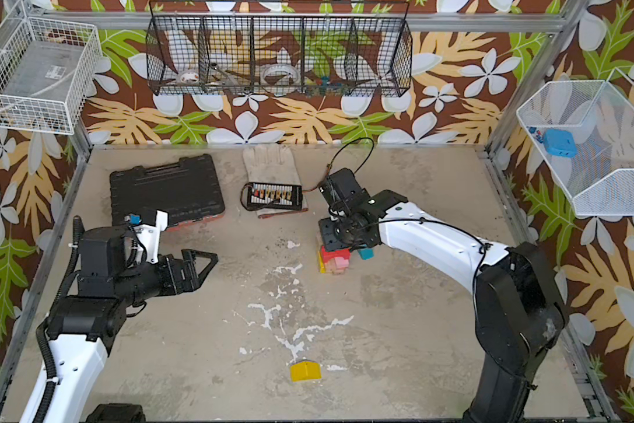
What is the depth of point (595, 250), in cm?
87.5
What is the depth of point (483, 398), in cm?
62.7
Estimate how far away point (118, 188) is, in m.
1.067
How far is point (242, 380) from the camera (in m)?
0.836
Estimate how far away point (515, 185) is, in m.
1.180
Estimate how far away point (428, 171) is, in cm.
116.8
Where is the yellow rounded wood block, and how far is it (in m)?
(303, 370), 0.824 m
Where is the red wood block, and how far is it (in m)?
(328, 257), 0.948 m
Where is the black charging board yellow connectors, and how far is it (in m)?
(255, 195), 1.082 m
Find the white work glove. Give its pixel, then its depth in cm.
(266, 163), 117.1 cm
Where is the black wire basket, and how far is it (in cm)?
(203, 48), 98.4 cm
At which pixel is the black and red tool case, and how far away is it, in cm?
(188, 189), 108.3 cm
